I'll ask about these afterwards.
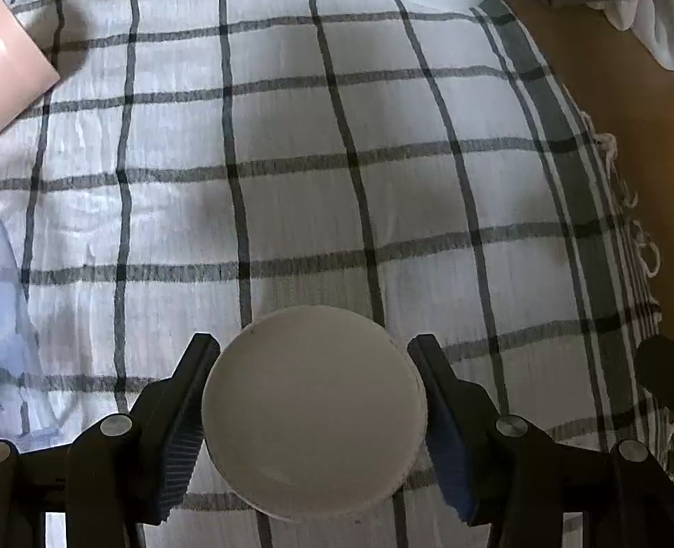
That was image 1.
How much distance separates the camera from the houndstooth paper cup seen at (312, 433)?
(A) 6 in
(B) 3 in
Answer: B
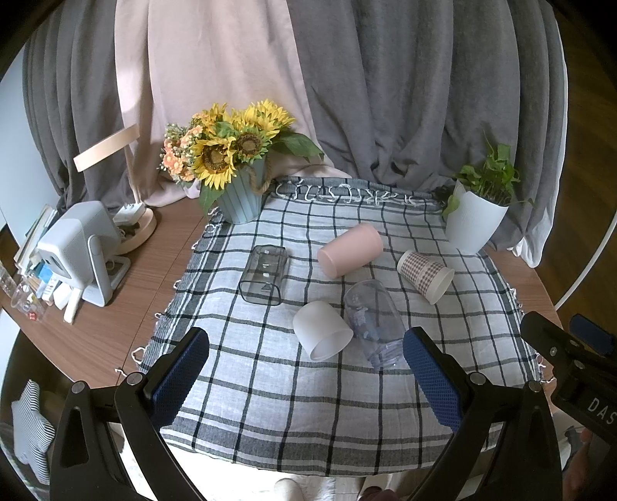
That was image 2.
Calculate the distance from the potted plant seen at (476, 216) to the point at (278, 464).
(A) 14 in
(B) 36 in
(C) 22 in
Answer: C
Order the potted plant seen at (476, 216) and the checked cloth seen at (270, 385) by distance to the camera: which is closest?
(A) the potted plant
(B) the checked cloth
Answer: B
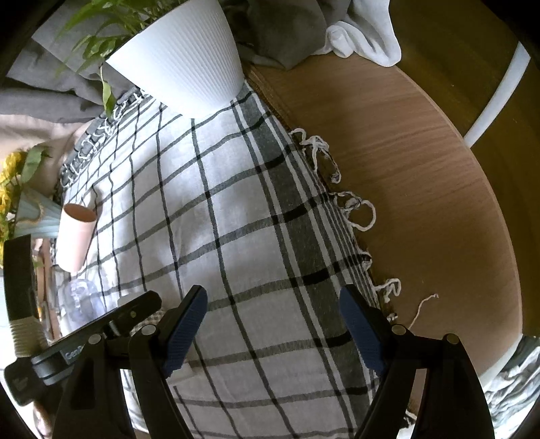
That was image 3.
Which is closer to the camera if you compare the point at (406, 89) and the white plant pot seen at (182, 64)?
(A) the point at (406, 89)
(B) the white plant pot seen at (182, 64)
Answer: B
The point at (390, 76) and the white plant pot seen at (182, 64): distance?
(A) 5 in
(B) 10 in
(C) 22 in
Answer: B
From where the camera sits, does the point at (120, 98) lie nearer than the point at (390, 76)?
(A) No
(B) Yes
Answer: A
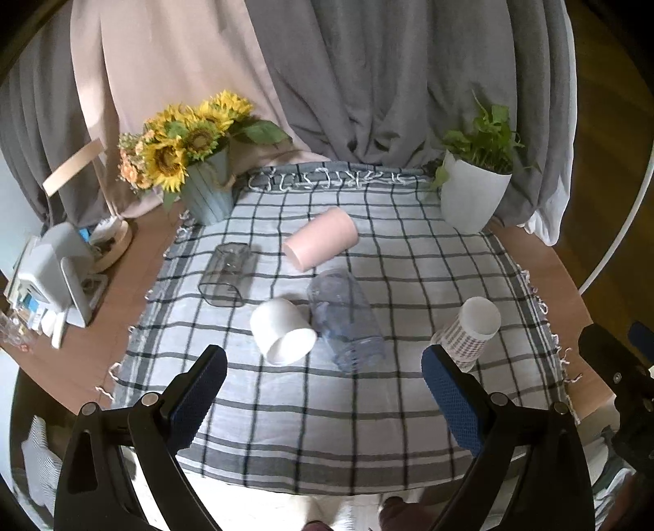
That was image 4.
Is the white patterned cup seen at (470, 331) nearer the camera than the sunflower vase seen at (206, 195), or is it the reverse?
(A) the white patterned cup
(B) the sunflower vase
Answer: A
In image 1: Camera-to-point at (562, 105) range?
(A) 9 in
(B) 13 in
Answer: A
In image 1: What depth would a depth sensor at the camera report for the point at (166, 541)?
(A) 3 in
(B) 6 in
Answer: B
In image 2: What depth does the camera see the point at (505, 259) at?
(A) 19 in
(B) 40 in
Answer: A
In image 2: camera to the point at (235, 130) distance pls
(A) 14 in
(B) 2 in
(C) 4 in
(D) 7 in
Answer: A
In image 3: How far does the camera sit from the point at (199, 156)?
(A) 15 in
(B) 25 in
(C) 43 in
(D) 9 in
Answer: D
